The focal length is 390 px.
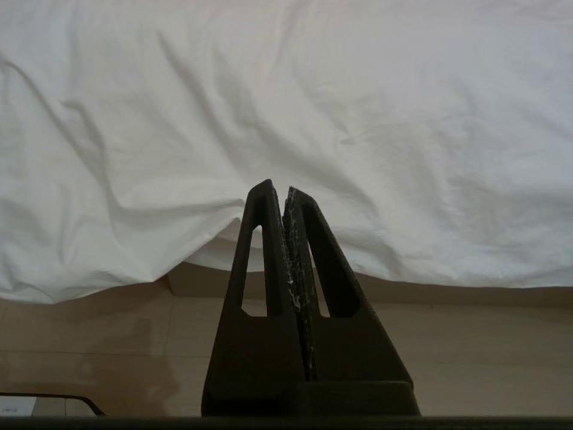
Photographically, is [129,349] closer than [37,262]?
No

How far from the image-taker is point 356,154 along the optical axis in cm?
37.0

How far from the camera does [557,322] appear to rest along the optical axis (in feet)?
2.841

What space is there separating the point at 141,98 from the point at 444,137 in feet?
0.955

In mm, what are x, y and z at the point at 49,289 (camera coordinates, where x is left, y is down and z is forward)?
(234, 73, 361)

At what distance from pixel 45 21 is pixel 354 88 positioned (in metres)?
0.315

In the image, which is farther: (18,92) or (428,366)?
(428,366)

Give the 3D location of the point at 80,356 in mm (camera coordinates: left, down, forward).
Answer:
(401, 276, 717)

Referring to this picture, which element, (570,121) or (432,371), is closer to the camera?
(570,121)

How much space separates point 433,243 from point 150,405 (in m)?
0.575

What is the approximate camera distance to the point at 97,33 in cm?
36.3

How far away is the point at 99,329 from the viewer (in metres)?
0.753

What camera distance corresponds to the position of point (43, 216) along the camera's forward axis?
1.178 feet

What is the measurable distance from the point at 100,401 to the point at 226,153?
22.47 inches

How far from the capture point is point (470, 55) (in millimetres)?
382

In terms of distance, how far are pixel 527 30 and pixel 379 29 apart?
0.482ft

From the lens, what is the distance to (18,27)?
367mm

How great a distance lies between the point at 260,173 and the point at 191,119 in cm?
8.5

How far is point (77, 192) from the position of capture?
0.368m

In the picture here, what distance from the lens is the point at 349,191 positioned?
0.371 metres

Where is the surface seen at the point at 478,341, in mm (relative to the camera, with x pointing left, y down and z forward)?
(-390, 260, 819)
